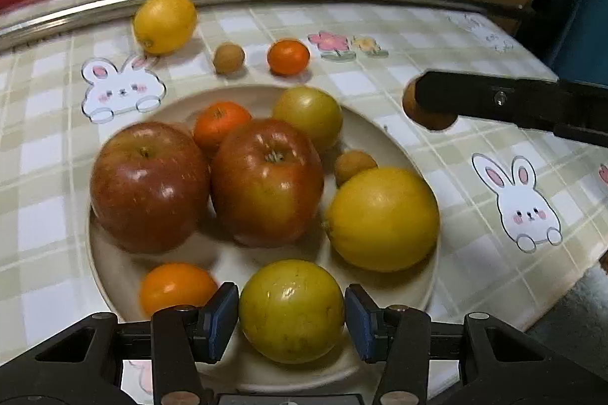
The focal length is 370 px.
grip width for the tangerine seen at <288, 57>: 3.7 cm
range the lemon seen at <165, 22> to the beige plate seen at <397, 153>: 21.5 cm
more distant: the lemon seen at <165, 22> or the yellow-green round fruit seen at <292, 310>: the lemon
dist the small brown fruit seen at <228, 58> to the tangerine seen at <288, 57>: 4.9 cm
